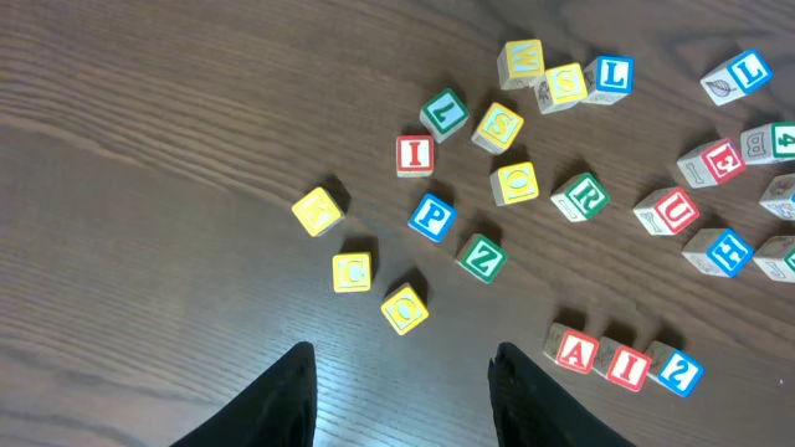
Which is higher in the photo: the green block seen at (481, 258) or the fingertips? The green block seen at (481, 258).
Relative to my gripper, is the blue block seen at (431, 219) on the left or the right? Right.
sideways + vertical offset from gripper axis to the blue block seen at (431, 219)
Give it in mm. Right by 26 mm / down by 69 mm.
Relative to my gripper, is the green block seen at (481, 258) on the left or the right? Right.
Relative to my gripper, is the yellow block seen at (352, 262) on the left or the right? Left.
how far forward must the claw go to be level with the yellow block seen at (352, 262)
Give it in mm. 209 mm.
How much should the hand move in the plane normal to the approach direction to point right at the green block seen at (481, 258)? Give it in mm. Right by 66 mm / down by 99 mm.
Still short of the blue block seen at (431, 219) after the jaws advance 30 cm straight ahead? No.
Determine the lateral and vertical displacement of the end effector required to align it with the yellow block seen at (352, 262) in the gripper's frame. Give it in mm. Left by 39 mm / down by 100 mm.
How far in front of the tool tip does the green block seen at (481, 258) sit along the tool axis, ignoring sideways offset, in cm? 21.3 cm.
